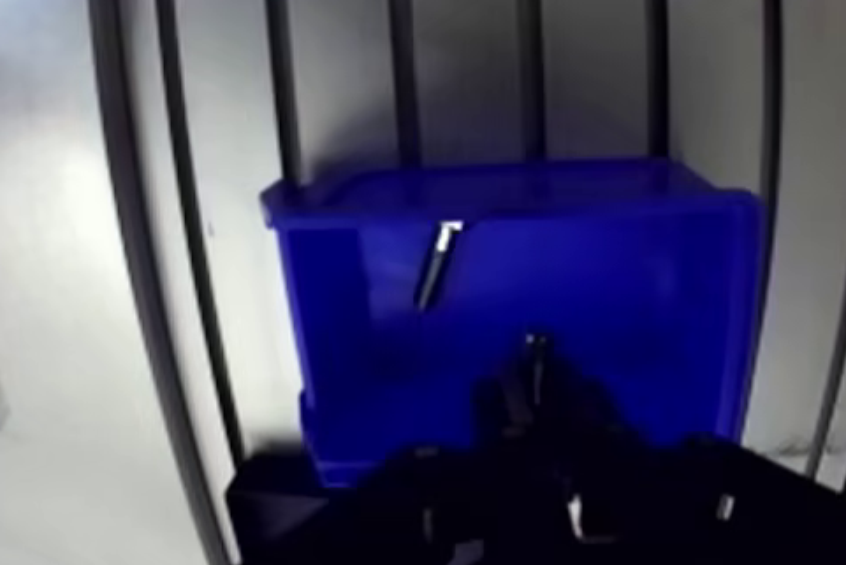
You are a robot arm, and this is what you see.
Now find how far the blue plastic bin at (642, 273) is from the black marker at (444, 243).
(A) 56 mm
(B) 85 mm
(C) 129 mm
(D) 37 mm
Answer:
(B) 85 mm
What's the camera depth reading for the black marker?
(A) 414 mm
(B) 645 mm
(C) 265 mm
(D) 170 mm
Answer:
(C) 265 mm
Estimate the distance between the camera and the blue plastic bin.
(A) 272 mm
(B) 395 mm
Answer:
(A) 272 mm
